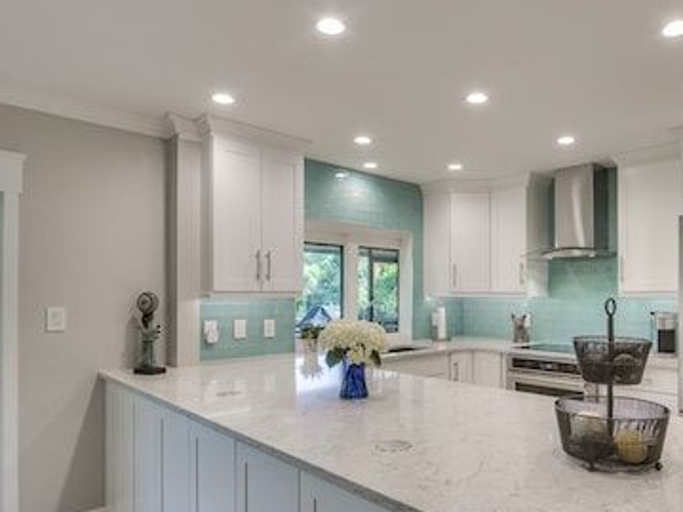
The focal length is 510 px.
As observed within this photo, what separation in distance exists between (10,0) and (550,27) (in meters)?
1.99

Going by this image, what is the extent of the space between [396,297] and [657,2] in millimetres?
3393

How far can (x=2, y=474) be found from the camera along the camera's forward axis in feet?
9.62

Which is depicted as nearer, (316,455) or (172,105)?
(316,455)

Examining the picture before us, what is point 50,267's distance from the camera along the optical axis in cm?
308

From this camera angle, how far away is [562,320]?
4.23m

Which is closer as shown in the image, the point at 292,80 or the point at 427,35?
the point at 427,35

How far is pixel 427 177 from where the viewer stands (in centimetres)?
463

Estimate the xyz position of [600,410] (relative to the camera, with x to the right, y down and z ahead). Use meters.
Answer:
(0.69, 0.41, 1.23)

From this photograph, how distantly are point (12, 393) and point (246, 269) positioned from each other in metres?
1.35

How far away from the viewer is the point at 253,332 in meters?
3.75

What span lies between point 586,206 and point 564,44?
6.79 feet

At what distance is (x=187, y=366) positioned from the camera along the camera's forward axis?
330 centimetres

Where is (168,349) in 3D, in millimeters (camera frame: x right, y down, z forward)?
(-1032, 596, 3355)

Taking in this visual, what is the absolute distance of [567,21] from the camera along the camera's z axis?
192 cm

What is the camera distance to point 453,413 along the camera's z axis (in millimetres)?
1786

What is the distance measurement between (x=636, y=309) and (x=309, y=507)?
11.2 ft

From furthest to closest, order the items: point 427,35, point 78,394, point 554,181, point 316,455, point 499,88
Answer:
1. point 554,181
2. point 78,394
3. point 499,88
4. point 427,35
5. point 316,455

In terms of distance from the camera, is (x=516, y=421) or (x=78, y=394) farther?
(x=78, y=394)

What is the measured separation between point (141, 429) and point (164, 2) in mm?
1824

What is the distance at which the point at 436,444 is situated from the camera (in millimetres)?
1421

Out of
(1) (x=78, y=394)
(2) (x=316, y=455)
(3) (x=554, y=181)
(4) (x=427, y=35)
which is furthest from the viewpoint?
(3) (x=554, y=181)

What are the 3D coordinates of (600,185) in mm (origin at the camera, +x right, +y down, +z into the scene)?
(2142, -580, 3942)
